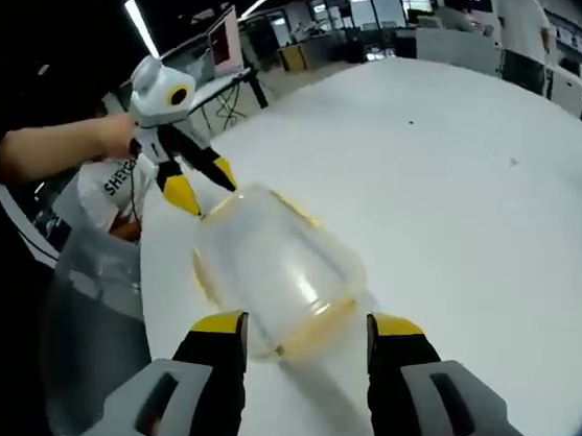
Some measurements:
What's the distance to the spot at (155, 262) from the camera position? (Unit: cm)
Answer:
35.6 centimeters
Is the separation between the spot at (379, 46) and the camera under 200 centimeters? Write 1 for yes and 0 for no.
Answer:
0
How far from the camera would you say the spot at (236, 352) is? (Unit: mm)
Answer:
67 millimeters
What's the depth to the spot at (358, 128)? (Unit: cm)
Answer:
40.0 centimeters
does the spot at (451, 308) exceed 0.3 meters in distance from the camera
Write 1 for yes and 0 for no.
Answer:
0
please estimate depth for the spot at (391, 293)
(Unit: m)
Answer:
0.190 meters
